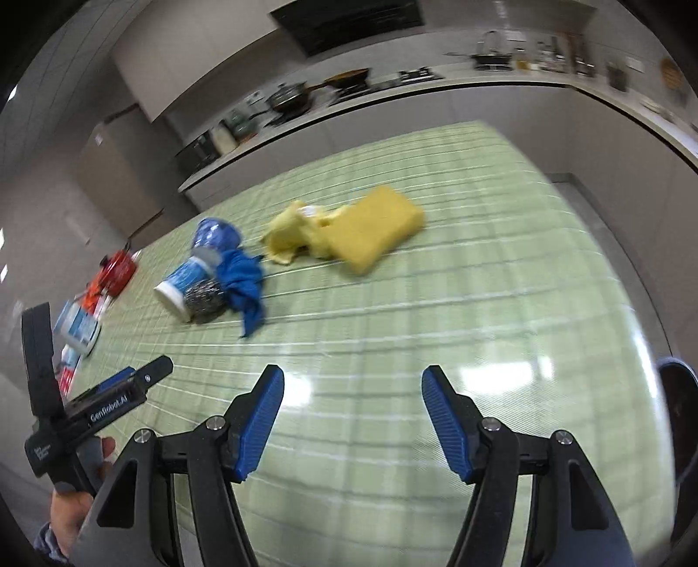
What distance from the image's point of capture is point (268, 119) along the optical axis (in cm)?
178.2

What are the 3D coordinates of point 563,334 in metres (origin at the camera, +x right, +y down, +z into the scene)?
(0.167, 0.027, 0.161)

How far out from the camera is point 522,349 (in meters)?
0.171

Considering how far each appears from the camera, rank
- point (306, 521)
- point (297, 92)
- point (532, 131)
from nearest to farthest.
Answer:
point (306, 521) → point (532, 131) → point (297, 92)

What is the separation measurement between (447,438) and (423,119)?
66.04 inches

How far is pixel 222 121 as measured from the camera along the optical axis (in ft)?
5.375

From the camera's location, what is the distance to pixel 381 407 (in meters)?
0.189

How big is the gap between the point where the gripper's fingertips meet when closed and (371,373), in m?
0.084

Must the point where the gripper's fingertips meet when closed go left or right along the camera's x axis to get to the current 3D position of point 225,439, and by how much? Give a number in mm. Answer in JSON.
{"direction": "left", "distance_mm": 41}

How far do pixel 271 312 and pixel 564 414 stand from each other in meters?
0.297

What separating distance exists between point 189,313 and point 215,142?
1.878 m

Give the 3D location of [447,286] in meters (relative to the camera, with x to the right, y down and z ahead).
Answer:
(0.086, -0.013, 0.231)

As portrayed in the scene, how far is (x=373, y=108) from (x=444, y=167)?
50.19 inches

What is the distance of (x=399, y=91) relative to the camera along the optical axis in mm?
1153

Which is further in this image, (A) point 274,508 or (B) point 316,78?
(B) point 316,78

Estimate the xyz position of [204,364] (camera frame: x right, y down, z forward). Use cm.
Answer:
(-18.0, 7.8, 28.6)

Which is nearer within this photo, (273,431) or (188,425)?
(273,431)

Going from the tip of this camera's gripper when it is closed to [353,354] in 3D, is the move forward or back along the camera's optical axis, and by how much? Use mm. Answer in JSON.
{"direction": "forward", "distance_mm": 96}

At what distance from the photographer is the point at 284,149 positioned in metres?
1.518

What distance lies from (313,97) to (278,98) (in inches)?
13.77

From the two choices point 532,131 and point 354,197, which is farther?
point 532,131

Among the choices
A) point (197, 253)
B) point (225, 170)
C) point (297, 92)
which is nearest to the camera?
point (197, 253)

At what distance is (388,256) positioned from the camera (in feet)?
0.919

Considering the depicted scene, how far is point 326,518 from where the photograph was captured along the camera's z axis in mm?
147

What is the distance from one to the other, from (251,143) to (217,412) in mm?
1884

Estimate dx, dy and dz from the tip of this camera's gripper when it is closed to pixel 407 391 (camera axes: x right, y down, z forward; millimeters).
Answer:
(40, 31, 60)

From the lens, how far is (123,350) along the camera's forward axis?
0.409 metres
